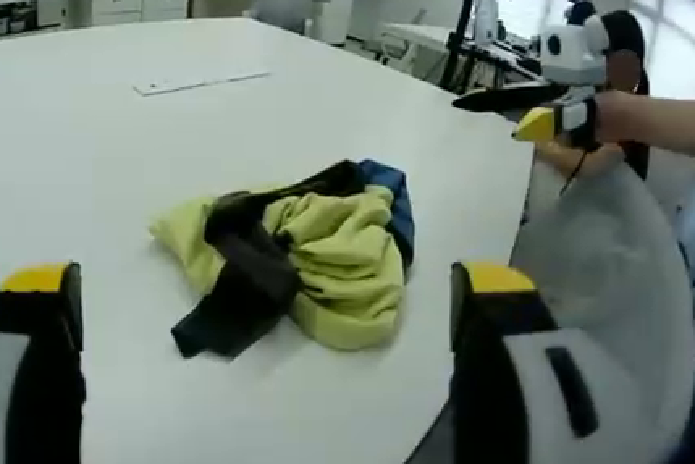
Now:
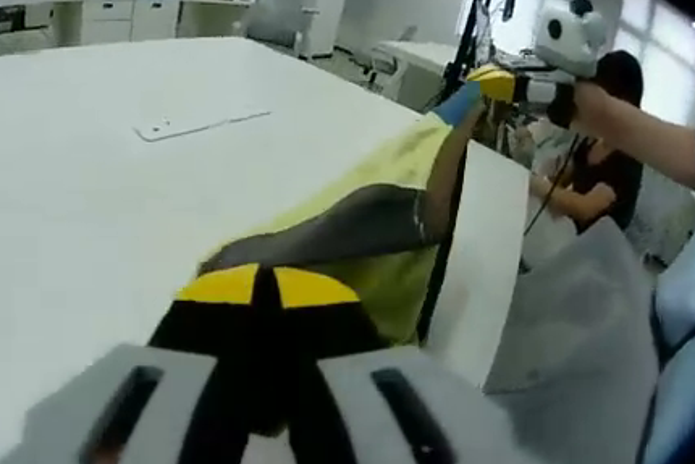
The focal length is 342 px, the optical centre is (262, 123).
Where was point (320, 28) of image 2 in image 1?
[332, 16]
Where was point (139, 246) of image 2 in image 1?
[124, 175]
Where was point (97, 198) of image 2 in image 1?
[90, 139]
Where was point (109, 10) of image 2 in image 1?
[119, 2]
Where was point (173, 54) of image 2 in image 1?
[176, 30]
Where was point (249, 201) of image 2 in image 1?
[237, 141]
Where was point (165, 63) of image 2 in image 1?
[169, 38]
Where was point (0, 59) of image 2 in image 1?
[9, 41]
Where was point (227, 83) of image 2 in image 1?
[227, 52]
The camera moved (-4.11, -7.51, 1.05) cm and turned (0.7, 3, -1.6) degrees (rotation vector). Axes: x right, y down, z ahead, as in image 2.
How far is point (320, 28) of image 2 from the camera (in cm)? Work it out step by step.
Same point in image 1: (332, 16)
Lens distortion: small
With the camera's turn undone = (332, 16) rotated by (-0.7, -3, 1.6) degrees = (316, 23)
Shift in y = 23 - 28 = -5 px, too small to triangulate
Estimated depth ~ 458.4 cm
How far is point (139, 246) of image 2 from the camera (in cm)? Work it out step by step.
Same point in image 1: (124, 175)
Lens distortion: too large to triangulate
Estimated depth ~ 33.5 cm
